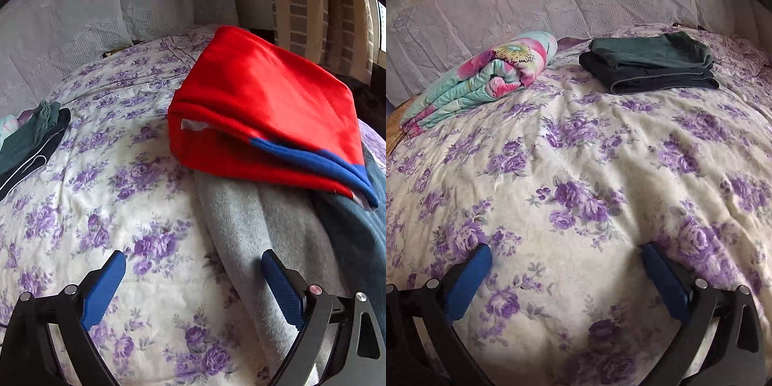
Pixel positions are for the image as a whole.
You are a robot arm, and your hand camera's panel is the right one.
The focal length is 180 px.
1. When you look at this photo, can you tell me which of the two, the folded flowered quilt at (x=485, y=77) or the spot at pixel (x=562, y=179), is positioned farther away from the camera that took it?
folded flowered quilt at (x=485, y=77)
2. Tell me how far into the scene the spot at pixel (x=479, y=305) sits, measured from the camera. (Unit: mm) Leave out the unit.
78
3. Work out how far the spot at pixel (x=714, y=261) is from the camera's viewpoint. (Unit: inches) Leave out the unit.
3.2
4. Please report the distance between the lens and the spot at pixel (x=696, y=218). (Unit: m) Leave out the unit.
0.104
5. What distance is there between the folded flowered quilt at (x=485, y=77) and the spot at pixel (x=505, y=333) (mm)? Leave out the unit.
394
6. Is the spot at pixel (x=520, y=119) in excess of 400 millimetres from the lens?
No
